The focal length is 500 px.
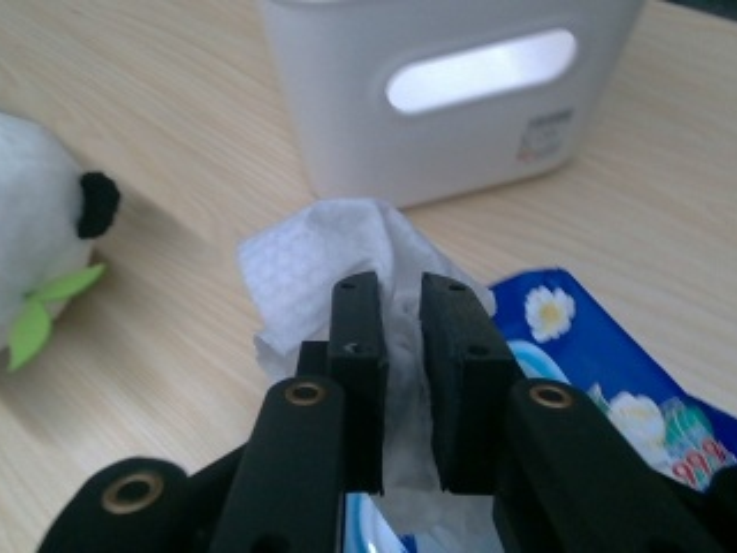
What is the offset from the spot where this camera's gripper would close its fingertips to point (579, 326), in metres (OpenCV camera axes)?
(0.081, 0.014, 0.094)

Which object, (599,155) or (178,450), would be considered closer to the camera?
(178,450)

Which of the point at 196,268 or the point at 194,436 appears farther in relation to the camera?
the point at 196,268

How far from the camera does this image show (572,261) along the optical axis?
0.282 metres

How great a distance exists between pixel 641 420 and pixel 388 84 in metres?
0.165

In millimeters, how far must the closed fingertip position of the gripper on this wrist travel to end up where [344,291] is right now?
18

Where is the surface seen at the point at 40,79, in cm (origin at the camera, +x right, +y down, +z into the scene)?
(-27.1, -16.3, 39.9)

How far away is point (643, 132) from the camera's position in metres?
0.323

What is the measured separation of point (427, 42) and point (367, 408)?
6.64 inches

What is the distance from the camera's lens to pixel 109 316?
0.286 metres

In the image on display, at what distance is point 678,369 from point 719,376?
0.018 m

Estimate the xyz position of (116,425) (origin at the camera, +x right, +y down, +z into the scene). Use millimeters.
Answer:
(-131, 77, 254)

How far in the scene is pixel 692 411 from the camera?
0.181 meters

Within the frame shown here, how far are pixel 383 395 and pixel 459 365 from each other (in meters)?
0.012

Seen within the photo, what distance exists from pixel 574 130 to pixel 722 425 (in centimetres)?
16.0

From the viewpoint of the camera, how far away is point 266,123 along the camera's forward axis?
0.353 m

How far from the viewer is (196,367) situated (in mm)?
267

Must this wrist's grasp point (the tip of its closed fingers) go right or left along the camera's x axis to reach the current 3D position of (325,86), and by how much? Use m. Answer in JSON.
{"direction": "left", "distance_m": 0.022}

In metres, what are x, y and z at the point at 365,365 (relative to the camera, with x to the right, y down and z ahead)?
(-0.001, 0.013, 0.074)

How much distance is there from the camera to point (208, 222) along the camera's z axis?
12.36 inches

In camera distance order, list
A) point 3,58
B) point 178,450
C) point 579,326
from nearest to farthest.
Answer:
1. point 579,326
2. point 178,450
3. point 3,58

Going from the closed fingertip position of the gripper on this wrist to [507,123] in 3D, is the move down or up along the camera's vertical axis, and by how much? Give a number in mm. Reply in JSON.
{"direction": "up", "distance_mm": 83}

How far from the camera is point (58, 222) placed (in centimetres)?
23.6

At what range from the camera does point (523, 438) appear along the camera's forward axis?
6.4 centimetres

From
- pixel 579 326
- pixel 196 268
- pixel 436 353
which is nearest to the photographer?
pixel 436 353

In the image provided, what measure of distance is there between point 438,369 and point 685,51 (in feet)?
1.256
